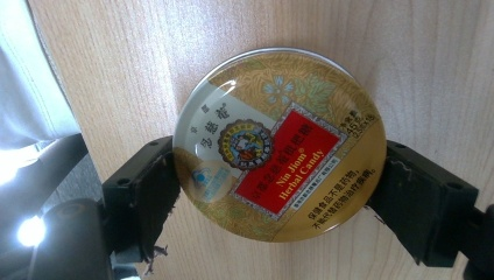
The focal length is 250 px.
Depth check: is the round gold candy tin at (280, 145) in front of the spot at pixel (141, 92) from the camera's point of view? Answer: yes
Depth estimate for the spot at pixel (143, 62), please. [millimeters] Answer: 95 millimeters
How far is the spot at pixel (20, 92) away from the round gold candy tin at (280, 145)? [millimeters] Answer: 177 millimeters
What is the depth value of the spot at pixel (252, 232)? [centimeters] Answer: 8.6 centimeters
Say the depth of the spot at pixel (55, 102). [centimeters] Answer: 16.3 centimeters
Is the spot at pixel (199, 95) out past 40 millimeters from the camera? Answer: yes
